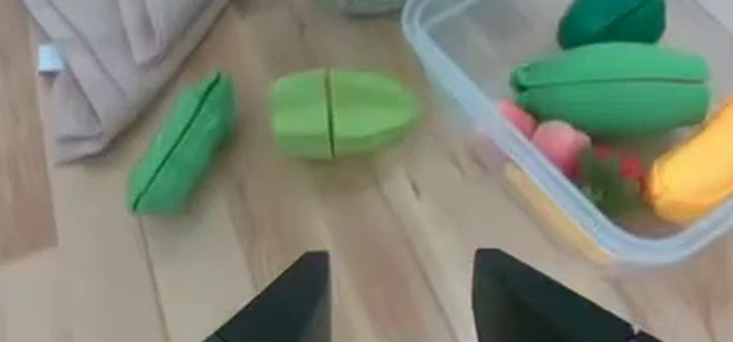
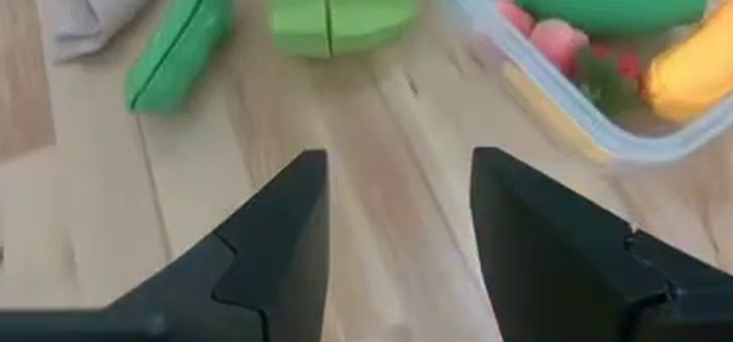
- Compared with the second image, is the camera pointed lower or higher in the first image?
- higher
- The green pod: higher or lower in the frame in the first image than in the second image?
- lower
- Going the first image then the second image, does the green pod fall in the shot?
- no
